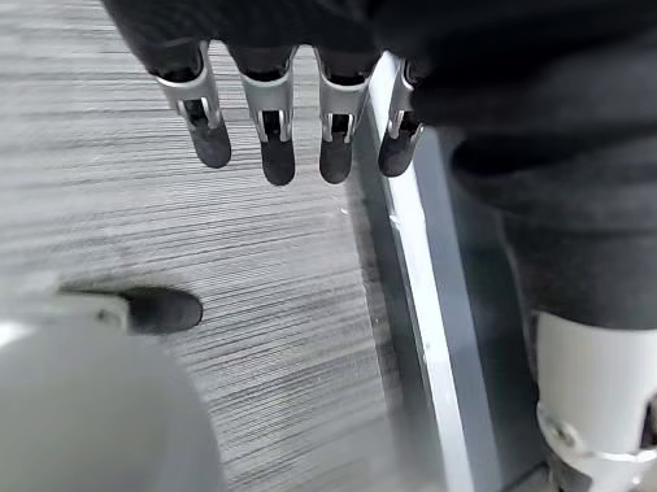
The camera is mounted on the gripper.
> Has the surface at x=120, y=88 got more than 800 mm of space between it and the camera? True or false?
False.
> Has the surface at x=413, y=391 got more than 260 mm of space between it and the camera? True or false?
True.
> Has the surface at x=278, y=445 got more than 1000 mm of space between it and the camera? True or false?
False.
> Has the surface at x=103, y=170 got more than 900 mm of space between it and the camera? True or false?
False.
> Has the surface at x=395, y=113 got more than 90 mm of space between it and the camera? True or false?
True.
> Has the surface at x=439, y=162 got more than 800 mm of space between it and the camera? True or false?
False.
